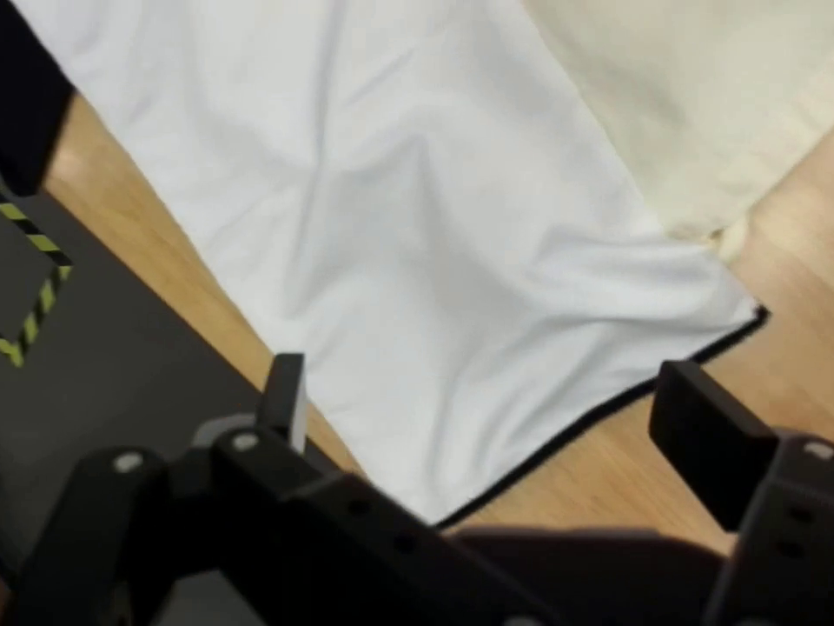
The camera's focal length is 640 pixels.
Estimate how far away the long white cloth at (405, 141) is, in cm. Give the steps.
True size ≈ 28.8 cm
Endpoints: (220, 285), (540, 37)
Apparent size = sqrt((540 - 220)^2 + (285 - 37)^2) = 405 px
Depth = focal length * true size / apparent size = 640 * 28.8 / 405 = 45.5 cm
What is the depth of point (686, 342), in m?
0.39
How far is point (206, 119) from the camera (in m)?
0.47
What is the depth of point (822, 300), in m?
0.36
